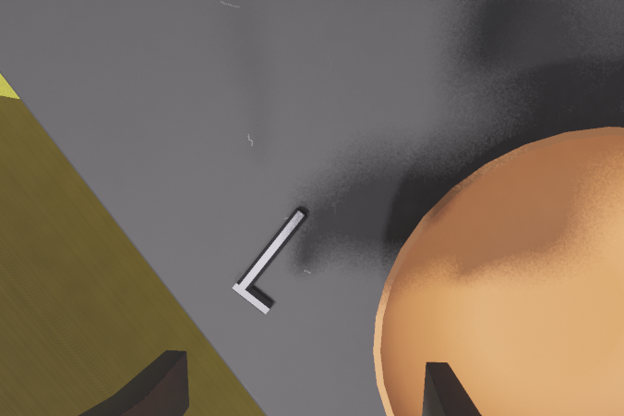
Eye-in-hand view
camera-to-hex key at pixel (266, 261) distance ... 8.3 inches.
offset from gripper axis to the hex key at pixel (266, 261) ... 1.1 inches left, 0.6 inches up.
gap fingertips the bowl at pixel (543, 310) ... 5.6 inches.
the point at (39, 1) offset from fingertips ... 5.3 inches left, 5.5 inches up, 3.8 inches forward.
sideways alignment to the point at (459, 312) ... 2.7 inches right.
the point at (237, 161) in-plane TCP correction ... 1.7 inches left, 2.6 inches up.
